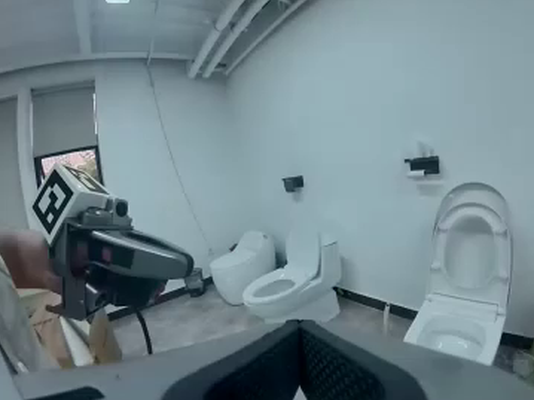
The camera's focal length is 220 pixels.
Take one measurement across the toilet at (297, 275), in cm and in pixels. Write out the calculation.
Actual span ~ 57.1 cm
Endpoints: (264, 275), (339, 275)
Span in pixels = 339 - 264 = 75 px
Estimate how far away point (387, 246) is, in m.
1.543
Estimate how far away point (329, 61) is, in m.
1.530
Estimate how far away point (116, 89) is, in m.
1.865
